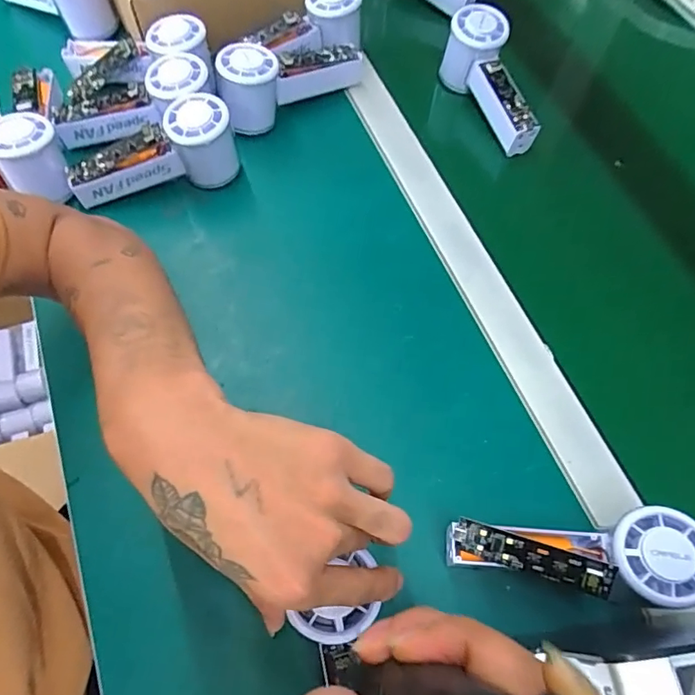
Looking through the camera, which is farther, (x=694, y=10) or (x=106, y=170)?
(x=694, y=10)

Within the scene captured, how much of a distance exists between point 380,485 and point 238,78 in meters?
0.404

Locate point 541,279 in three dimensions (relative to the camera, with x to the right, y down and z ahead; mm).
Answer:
(243, -81, 658)

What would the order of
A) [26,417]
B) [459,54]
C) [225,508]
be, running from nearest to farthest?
[225,508], [459,54], [26,417]

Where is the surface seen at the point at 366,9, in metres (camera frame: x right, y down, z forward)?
(0.023, -0.435, 0.709)

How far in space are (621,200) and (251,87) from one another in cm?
42.4

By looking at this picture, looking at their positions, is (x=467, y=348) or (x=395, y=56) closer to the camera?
(x=467, y=348)

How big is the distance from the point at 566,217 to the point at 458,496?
411mm

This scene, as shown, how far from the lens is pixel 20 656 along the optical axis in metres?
0.319

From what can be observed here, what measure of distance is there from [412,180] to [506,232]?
19.5 cm

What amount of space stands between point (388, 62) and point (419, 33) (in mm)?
58

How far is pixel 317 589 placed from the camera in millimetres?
218

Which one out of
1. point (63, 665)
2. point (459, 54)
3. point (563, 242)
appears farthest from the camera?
point (563, 242)

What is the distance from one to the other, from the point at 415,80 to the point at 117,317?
23.97 inches

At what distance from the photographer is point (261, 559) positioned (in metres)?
0.208

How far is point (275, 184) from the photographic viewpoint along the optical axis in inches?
19.79

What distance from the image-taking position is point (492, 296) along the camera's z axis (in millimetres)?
437

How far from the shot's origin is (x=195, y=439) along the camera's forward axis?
212 millimetres

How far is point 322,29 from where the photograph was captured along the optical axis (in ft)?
1.837

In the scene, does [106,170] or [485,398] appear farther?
[106,170]

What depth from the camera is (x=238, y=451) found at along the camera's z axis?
0.709 ft

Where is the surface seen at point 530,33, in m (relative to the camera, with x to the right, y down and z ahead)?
(0.222, -0.379, 0.671)

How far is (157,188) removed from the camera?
480mm
